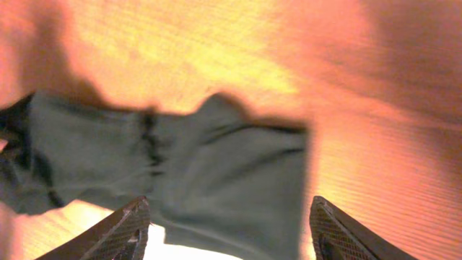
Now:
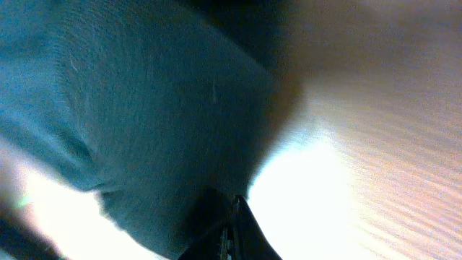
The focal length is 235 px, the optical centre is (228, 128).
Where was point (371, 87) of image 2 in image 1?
[241, 146]
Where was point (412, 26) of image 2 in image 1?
[249, 122]
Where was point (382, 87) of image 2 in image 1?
[245, 146]
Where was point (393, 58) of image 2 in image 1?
[246, 134]
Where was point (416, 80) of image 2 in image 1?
[256, 142]
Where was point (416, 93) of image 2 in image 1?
[258, 147]
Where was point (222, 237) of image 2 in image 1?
on the gripper
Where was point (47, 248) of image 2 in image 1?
out of view
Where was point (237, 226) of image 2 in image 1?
on the gripper
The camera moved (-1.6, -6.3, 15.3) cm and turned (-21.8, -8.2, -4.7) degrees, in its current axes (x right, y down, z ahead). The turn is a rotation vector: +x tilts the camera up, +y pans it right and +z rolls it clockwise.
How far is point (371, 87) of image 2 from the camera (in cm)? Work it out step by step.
In image 1: (241, 146)
Lens distortion: small
Corrected for the turn = (241, 146) rotated by (21.8, 8.2, 4.7) degrees = (279, 56)
Parallax in x = 279 - 371 = -92 px
Pixels from centre = 279 - 228 = 51 px
Depth = (focal length × move right - pixels from centre × move ahead) / parallax = (235 × (-1.6) - 51 × 15.3) / (-92) = (-376 - 780.3) / (-92) = -1156.3 / (-92) = 12.6 cm
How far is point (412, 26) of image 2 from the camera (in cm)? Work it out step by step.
In image 1: (249, 122)
Lens distortion: small
Corrected for the turn = (249, 122) rotated by (21.8, 8.2, 4.7) degrees = (292, 29)
Parallax in x = 292 - 412 = -120 px
Pixels from centre = 292 - 228 = 64 px
Depth = (focal length × move right - pixels from centre × move ahead) / parallax = (235 × (-1.6) - 64 × 15.3) / (-120) = (-376 - 979.2) / (-120) = -1355.2 / (-120) = 11.3 cm
